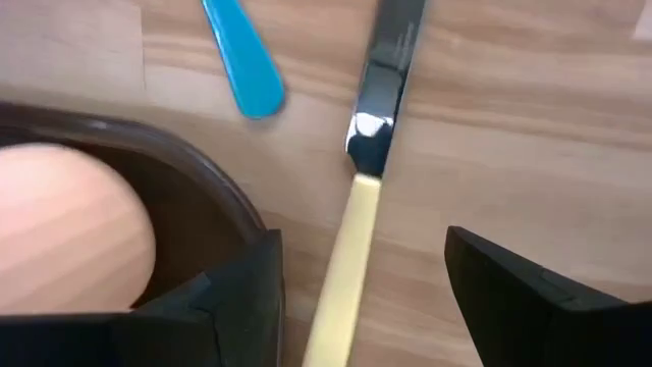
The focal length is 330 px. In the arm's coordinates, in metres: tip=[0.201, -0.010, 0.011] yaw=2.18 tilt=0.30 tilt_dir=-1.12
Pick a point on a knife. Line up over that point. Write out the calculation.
Knife: pixel (370, 106)
Going straight down, the gripper lands at: (379, 209)
Error right in the image ≈ -0.004 m
Error up in the image ≈ 0.041 m
Image right, in the arm's axes = (cos(yaw), sin(yaw)) = (cos(2.18), sin(2.18)) = (-0.572, 0.820)
Image up, in the arm's axes = (-sin(yaw), cos(yaw)) = (-0.820, -0.572)
Move = error right × image right + error up × image up = -0.004 × (-0.572, 0.820) + 0.041 × (-0.820, -0.572) = (-0.031, -0.027) m
Goal = tip + move = (0.201, -0.010) + (-0.031, -0.027) = (0.170, -0.037) m
Distance to move = √((-0.031)² + (-0.027)²) = 0.041 m
Lined up already (within 0.02 m)? 0.041 ≥ 0.02, so no
